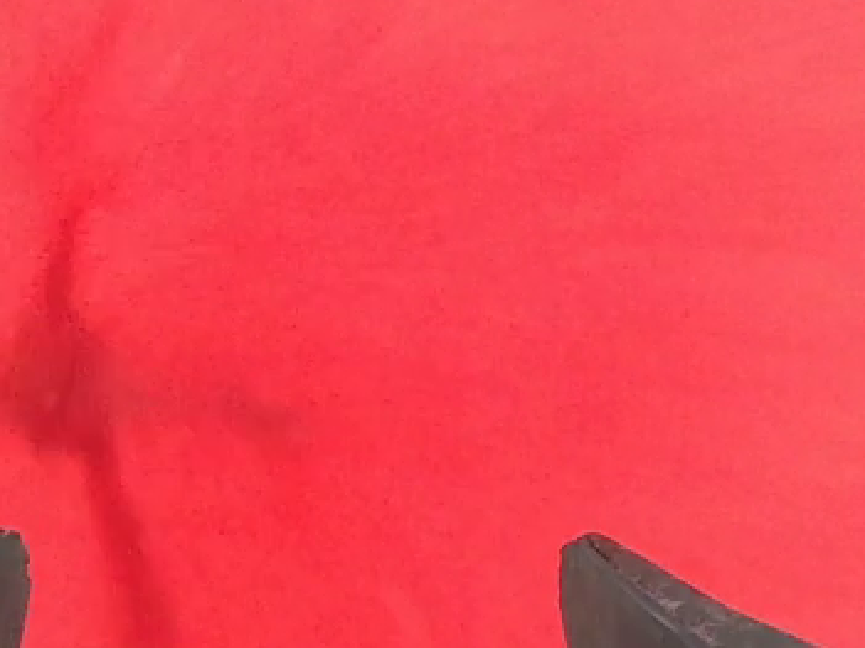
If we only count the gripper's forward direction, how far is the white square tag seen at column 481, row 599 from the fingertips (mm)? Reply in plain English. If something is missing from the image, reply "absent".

absent

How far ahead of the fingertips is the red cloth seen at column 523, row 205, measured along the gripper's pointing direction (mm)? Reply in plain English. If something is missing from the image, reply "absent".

The approach depth from the fingertips to the red cloth seen at column 523, row 205 is about 88mm.

